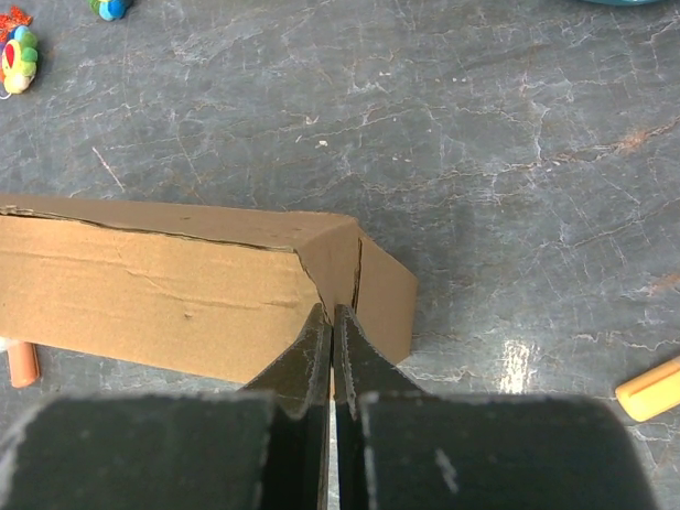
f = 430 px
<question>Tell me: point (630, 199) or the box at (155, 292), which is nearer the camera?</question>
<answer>The box at (155, 292).</answer>
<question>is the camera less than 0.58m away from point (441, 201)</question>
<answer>Yes.</answer>
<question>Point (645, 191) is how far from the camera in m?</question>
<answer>About 0.29m.</answer>
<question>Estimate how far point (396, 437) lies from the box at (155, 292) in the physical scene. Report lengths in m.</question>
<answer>About 0.17m.</answer>
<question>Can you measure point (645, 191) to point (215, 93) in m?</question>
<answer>About 0.36m.</answer>
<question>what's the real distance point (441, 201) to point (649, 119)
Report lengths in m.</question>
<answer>About 0.15m.</answer>
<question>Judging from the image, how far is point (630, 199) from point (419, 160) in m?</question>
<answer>About 0.15m.</answer>
